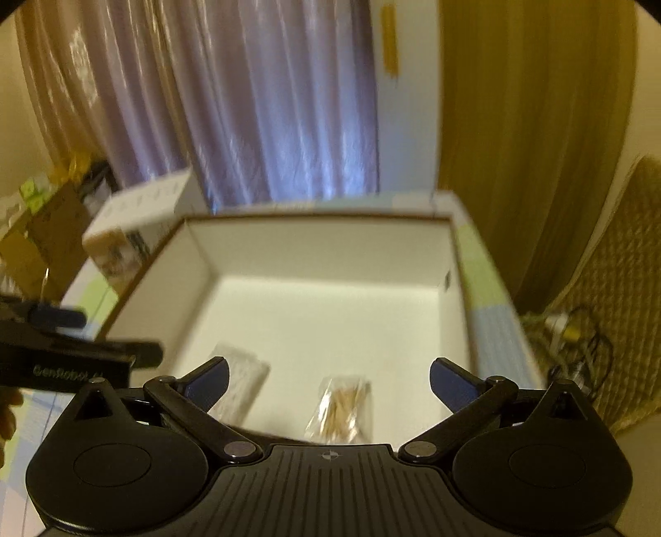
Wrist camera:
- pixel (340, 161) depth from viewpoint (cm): 137
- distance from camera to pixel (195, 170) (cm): 131
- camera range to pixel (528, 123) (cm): 44
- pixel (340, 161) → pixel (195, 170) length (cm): 69
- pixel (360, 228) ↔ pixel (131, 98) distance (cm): 140
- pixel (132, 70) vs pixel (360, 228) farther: pixel (132, 70)
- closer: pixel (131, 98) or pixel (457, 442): pixel (457, 442)
